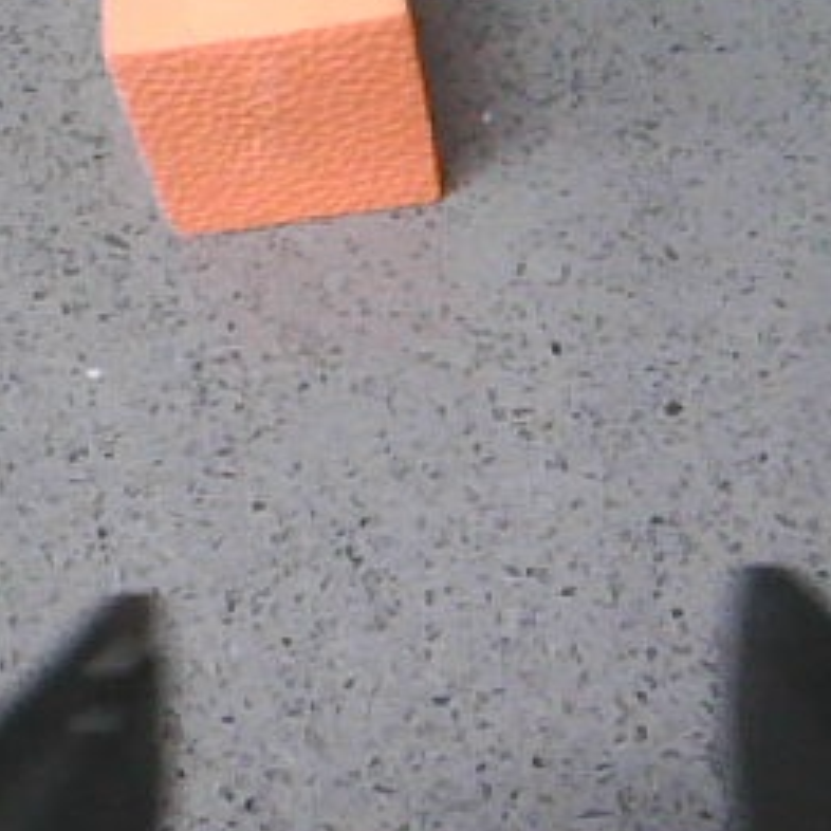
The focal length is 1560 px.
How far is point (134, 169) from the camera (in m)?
0.354
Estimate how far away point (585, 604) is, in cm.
28.6
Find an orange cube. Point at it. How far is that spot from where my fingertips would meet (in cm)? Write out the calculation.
Where the fingertips would meet: pixel (480, 699), depth ≈ 11.7 cm
Orange cube: pixel (264, 61), depth ≈ 29.8 cm
Forward = object depth - fingertip depth = 29.8 - 11.7 = 18.1 cm
Right of the fingertips ≈ -3.7 cm
Down from the fingertips ≈ -7.2 cm
Total distance = √(forward² + right² + down²) = √(18.1² + (-3.7)² + (-7.2)²) = 19.8 cm
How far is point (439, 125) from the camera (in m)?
0.355
